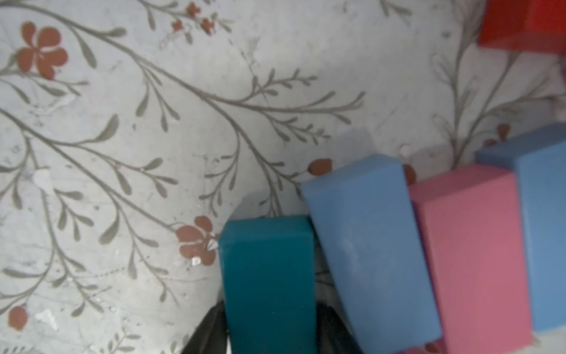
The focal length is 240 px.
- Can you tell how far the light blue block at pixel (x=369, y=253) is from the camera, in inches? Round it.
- 3 inches
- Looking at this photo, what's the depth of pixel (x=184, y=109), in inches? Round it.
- 3 inches
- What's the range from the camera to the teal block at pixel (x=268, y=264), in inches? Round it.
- 3 inches
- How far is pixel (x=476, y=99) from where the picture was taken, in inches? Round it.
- 3 inches
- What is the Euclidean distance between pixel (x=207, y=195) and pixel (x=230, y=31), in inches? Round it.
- 2 inches
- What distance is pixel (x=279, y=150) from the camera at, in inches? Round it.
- 3 inches
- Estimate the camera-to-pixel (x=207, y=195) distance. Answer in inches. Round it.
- 3 inches
